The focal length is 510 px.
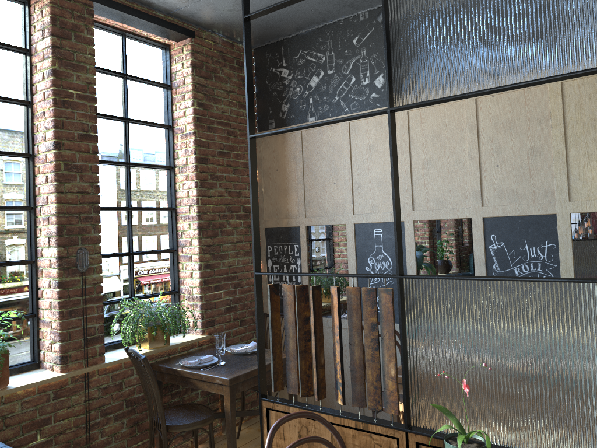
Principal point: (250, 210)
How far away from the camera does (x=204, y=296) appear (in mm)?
4092

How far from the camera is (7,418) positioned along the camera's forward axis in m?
2.85

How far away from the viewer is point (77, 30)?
10.9 feet

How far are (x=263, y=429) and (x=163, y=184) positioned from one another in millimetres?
2299

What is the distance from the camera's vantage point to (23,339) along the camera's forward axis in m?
3.24

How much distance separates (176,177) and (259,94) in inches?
45.9

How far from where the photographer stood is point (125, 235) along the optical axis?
12.7 feet

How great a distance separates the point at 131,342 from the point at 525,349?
2596 mm

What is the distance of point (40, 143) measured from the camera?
3.29 metres

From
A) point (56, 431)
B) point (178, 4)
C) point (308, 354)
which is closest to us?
point (308, 354)

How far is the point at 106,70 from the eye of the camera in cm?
380

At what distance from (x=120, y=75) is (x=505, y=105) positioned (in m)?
2.74

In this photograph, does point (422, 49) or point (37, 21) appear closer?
point (422, 49)

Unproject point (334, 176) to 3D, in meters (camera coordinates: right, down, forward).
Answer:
(0.69, -0.28, 4.22)

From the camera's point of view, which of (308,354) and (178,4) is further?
(178,4)

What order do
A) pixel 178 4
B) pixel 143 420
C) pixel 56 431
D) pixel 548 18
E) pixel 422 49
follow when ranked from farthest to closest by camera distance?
pixel 178 4, pixel 143 420, pixel 56 431, pixel 422 49, pixel 548 18

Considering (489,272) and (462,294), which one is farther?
(489,272)

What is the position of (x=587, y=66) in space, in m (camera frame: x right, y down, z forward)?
(1.09, -0.47, 1.65)

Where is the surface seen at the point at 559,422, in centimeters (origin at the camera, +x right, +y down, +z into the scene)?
(103, 70, 170)

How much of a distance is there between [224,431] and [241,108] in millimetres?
2729

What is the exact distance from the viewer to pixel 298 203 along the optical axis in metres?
4.44

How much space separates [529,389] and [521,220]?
1.86m

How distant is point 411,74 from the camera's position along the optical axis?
2021 mm
